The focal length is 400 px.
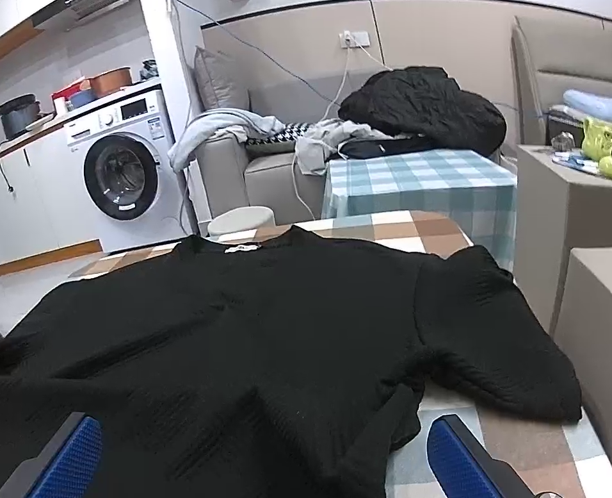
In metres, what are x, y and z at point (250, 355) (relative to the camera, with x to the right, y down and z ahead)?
(-0.048, 0.093, 0.332)

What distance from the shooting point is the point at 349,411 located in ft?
0.823

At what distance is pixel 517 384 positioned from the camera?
257mm

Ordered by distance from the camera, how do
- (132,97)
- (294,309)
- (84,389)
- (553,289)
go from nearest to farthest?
(84,389), (294,309), (553,289), (132,97)

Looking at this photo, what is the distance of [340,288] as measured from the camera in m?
0.421

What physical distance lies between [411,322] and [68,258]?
2672 mm

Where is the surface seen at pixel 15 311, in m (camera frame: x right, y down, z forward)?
(-1.668, 0.303, 1.777)

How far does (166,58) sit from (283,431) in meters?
2.097

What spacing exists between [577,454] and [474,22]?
2.796 metres

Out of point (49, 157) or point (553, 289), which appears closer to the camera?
point (553, 289)

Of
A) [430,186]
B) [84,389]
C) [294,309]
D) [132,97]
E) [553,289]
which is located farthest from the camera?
[132,97]

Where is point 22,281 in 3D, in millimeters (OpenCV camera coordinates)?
(-1989, 159, 2225)

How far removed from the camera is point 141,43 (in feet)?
7.602

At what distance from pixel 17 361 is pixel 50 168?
2253mm

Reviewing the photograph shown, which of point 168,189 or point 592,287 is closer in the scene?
point 592,287

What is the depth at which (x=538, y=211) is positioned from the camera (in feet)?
2.634

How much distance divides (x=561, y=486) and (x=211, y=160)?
1.801 meters

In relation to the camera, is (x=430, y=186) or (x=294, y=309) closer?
(x=294, y=309)

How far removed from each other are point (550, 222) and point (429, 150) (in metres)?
0.967

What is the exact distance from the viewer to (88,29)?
2.257 meters

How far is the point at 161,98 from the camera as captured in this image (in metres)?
1.918

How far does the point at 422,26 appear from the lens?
7.289 ft

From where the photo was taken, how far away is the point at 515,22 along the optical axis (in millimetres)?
2117
